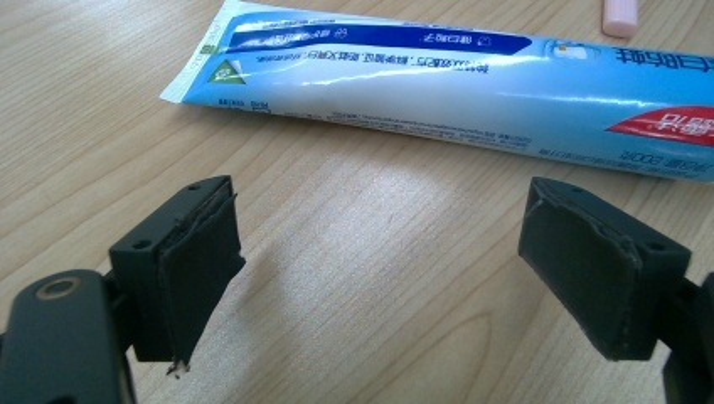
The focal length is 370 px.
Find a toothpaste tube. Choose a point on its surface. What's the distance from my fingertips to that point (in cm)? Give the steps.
Where the fingertips would meet: at (389, 208), depth ≈ 11.2 cm
Toothpaste tube: at (596, 105), depth ≈ 10.7 cm
Forward = object depth − fingertip depth = 10.7 − 11.2 = -0.5 cm
Right of the fingertips ≈ 6.1 cm
Down from the fingertips ≈ -3.1 cm
Distance = √(forward² + right² + down²) = √((-0.5)² + 6.1² + (-3.1)²) = 6.9 cm
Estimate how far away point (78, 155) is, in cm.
13.5
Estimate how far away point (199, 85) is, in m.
0.134
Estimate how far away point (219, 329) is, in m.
0.111
